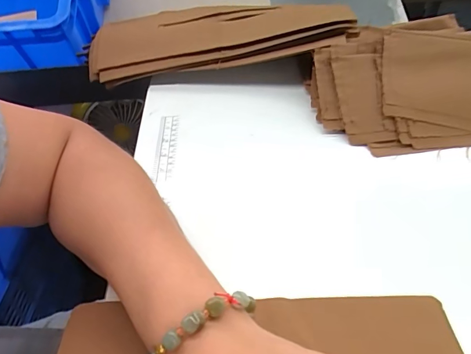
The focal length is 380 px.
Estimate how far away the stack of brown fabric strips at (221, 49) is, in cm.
54.0
